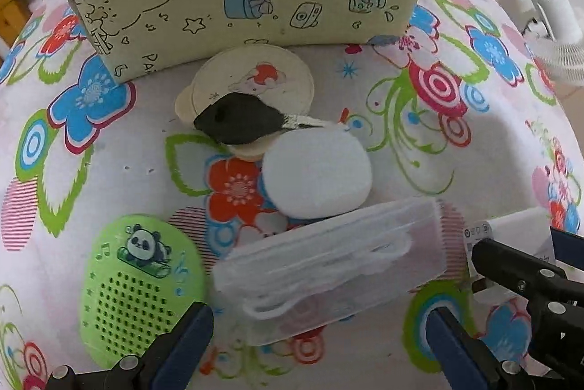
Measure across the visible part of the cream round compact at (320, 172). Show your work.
Real size ~ 5.5 cm
Edges: (262, 178), (371, 167)
Size in the image = sqrt((371 - 262)**2 + (178 - 167)**2) = 110 px
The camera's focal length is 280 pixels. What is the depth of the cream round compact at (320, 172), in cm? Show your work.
Distance = focal length * real size / size in the image = 280 * 5.5 / 110 = 14.0 cm
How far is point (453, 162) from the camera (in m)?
0.167
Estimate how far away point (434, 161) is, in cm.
16.4
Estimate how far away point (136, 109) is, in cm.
13.5
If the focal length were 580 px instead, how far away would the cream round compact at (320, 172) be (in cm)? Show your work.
Distance = focal length * real size / size in the image = 580 * 5.5 / 110 = 29.0 cm
